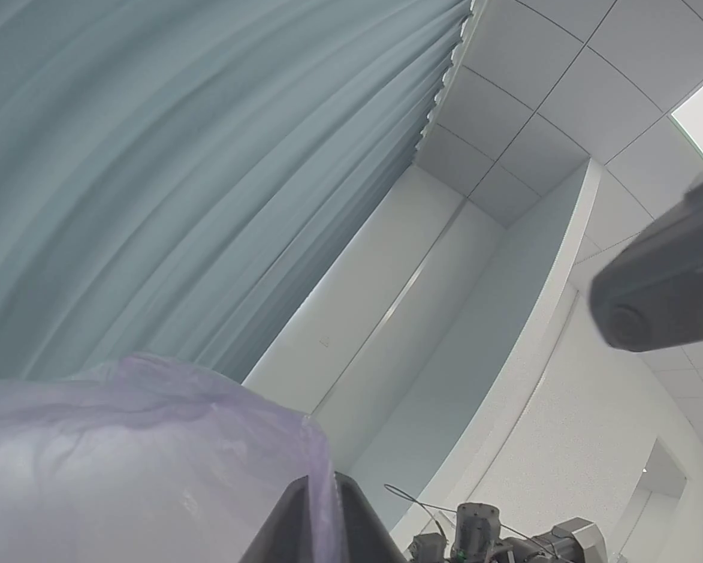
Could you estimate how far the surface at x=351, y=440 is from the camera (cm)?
~207.8 cm

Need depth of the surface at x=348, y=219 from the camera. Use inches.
~76.0 in

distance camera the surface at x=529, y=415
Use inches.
~86.5 in

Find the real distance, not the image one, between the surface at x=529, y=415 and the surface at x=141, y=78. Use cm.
~287.4 cm

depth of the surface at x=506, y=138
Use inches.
~77.9 in

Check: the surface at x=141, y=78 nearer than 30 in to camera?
yes

